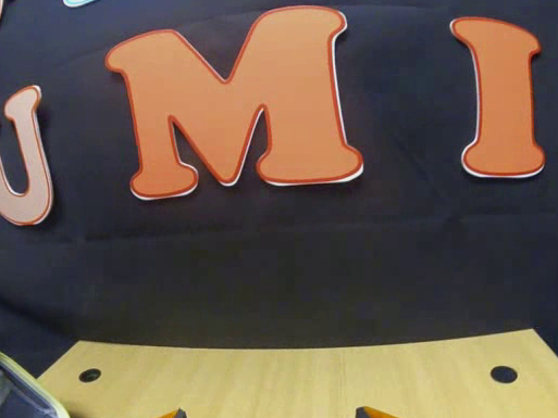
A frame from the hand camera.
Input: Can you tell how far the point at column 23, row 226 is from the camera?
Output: About 22.8 inches
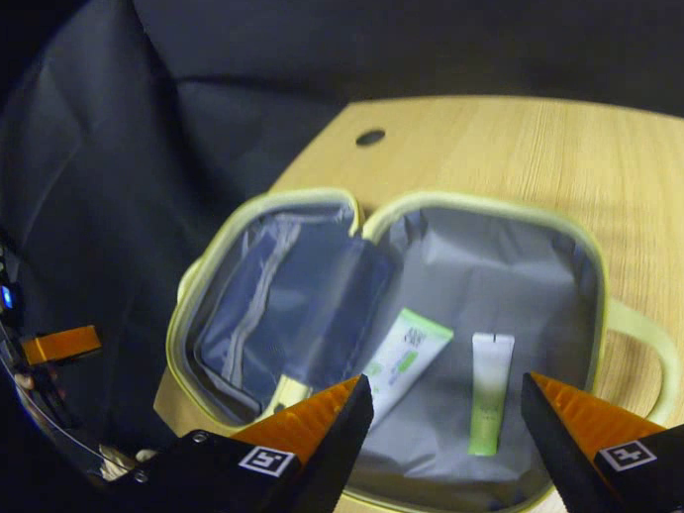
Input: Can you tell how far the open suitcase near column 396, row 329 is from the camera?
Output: About 11.7 inches
